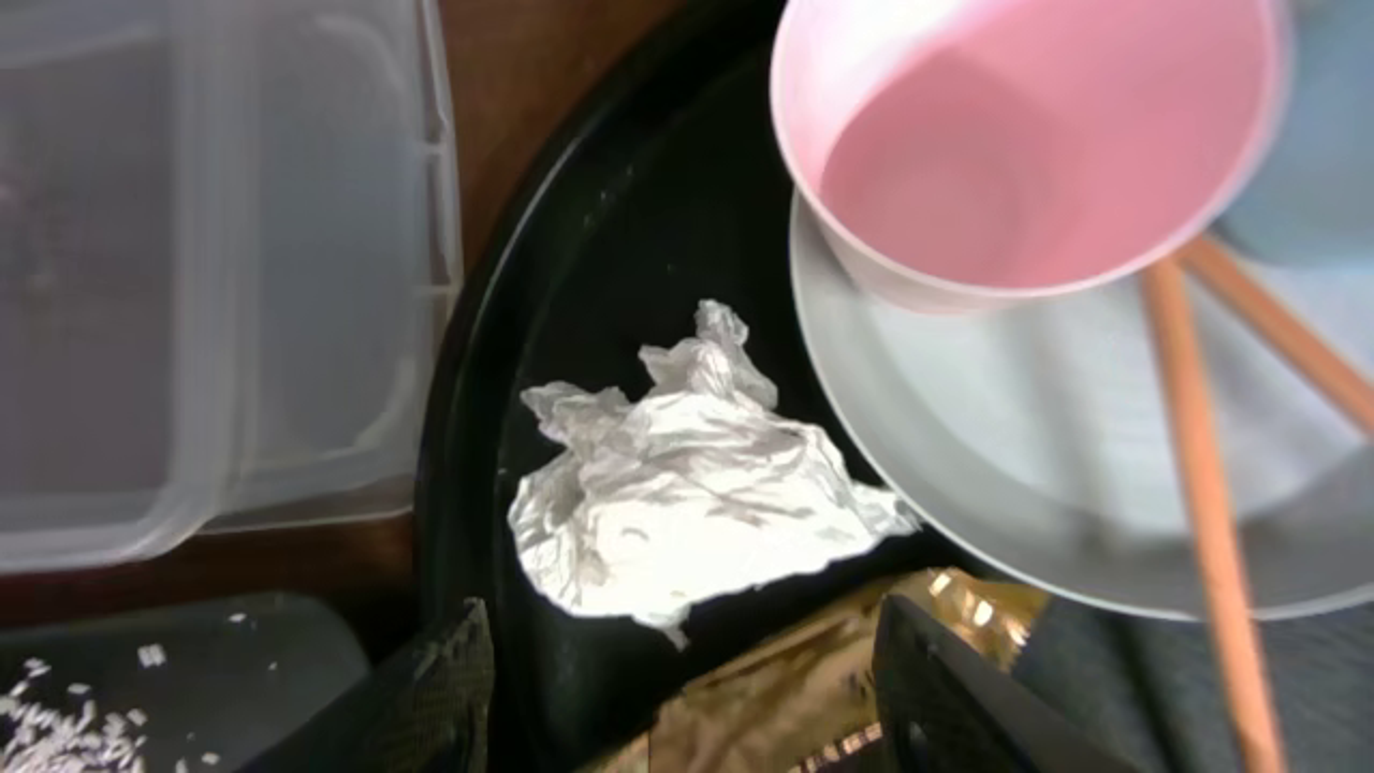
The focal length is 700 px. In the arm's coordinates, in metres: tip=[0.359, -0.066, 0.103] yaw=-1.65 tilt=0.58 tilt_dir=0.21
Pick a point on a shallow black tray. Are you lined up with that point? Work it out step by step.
Shallow black tray: pixel (647, 215)
Where the gripper would land: (738, 563)
Error right in the image ~ -0.033 m
Error up in the image ~ 0.098 m
Image right, in the arm's axes = (cos(yaw), sin(yaw)) = (cos(-1.65), sin(-1.65)) = (-0.079, -0.997)
Image up, in the arm's axes = (-sin(yaw), cos(yaw)) = (0.997, -0.079)
Move = error right * image right + error up * image up = -0.033 * (-0.079, -0.997) + 0.098 * (0.997, -0.079) = (0.100, 0.025) m
Target = tip + move = (0.359, -0.066) + (0.100, 0.025) = (0.459, -0.041) m
Length of the move = sqrt(0.100**2 + 0.025**2) = 0.103 m
Lined up (within 0.02 m)? 0.103 >= 0.02, so no
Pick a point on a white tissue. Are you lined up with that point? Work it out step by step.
White tissue: pixel (694, 503)
Where the gripper would land: (738, 563)
Error right in the image ~ -0.010 m
Error up in the image ~ 0.013 m
Image right, in the arm's axes = (cos(yaw), sin(yaw)) = (cos(-1.65), sin(-1.65)) = (-0.079, -0.997)
Image up, in the arm's axes = (-sin(yaw), cos(yaw)) = (0.997, -0.079)
Move = error right * image right + error up * image up = -0.010 * (-0.079, -0.997) + 0.013 * (0.997, -0.079) = (0.014, 0.009) m
Target = tip + move = (0.359, -0.066) + (0.014, 0.009) = (0.373, -0.057) m
Length of the move = sqrt(0.014**2 + 0.009**2) = 0.017 m
Lined up (within 0.02 m)? 0.017 < 0.02, so yes
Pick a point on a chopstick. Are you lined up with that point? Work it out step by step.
Chopstick: pixel (1166, 299)
Where the gripper would land: (738, 563)
Error right in the image ~ 0.096 m
Error up in the image ~ 0.060 m
Image right, in the arm's axes = (cos(yaw), sin(yaw)) = (cos(-1.65), sin(-1.65)) = (-0.079, -0.997)
Image up, in the arm's axes = (-sin(yaw), cos(yaw)) = (0.997, -0.079)
Move = error right * image right + error up * image up = 0.096 * (-0.079, -0.997) + 0.060 * (0.997, -0.079) = (0.052, -0.100) m
Target = tip + move = (0.359, -0.066) + (0.052, -0.100) = (0.411, -0.166) m
Length of the move = sqrt(0.052**2 + (-0.100)**2) = 0.113 m
Lined up (within 0.02 m)? 0.113 >= 0.02, so no
